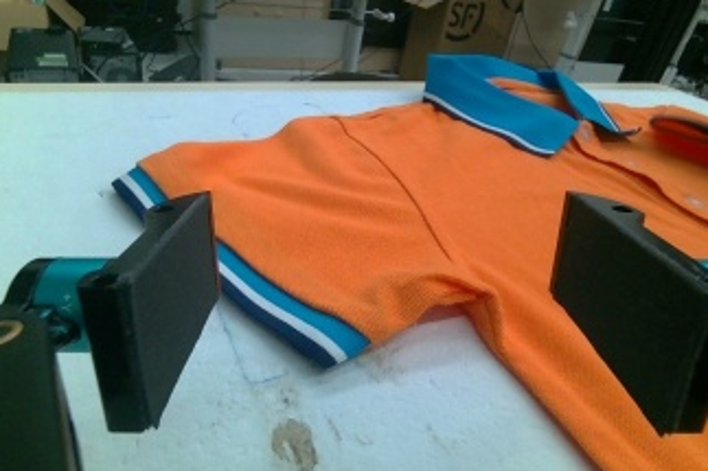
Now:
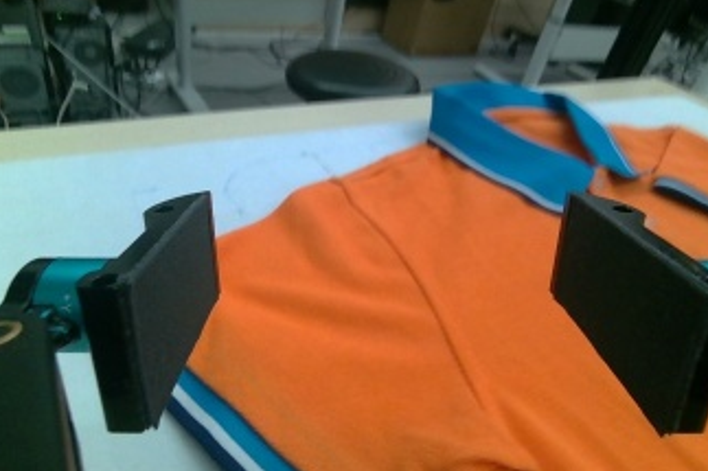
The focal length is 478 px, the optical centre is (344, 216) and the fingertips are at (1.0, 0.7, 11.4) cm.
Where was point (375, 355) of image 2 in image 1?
[358, 227]
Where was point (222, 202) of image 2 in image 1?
[229, 129]
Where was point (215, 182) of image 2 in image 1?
[224, 116]
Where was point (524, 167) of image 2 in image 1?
[512, 118]
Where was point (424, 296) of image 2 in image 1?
[408, 195]
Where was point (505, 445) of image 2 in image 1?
[468, 277]
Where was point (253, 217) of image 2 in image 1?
[255, 137]
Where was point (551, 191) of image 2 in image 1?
[537, 136]
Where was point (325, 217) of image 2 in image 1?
[322, 139]
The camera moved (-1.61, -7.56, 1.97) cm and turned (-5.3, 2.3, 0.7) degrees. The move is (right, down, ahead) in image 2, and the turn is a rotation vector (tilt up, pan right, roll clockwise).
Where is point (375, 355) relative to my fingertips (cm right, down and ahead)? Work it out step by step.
Match in image 1: (358, 227)
Lens distortion: small
Corrected for the turn = (358, 227) rotated by (5.3, -2.3, -0.7) degrees = (339, 183)
Shift in y = 183 - 355 = -172 px
Pixels from centre = 183 - 216 = -33 px
Depth = (focal length · move down - pixels from centre · move ahead) / shift = (478 · (-7.56) - (-33) · 1.97) / (-172) = (-3613.68 - (-65.01)) / (-172) = -3548.67 / (-172) = 20.6 cm
Right of the camera = (x - centre x) · depth / focal length = (375 - 344) · 20.6 / 478 = 1.3 cm
Down from the camera = (y - centre y) · depth / focal length = (355 - 216) · 20.6 / 478 = 6.0 cm
Offset = (right, down, depth) - fingertips = (1.3, 6.0, 20.6) - (1.0, 0.7, 11.4) = (0.3, 5.3, 9.2) cm
Between the fingers? no
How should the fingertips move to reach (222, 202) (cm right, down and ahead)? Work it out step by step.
Match in image 1: (229, 129)
Lens distortion: small
Corrected for the turn = (229, 129) rotated by (5.3, -2.3, -0.7) degrees = (204, 83)
Shift in y = 83 - 202 = -119 px
Pixels from centre = 83 - 216 = -133 px
Depth = (focal length · move down - pixels from centre · move ahead) / shift = (478 · (-7.56) - (-133) · 1.97) / (-119) = (-3613.68 - (-262.01)) / (-119) = -3351.67 / (-119) = 28.2 cm
Right of the camera = (x - centre x) · depth / focal length = (222 - 344) · 28.2 / 478 = -7.2 cm
Down from the camera = (y - centre y) · depth / focal length = (202 - 216) · 28.2 / 478 = -0.8 cm
Offset = (right, down, depth) - fingertips = (-7.2, -0.8, 28.2) - (1.0, 0.7, 11.4) = (-8.2, -1.5, 16.8) cm
Between the fingers? no
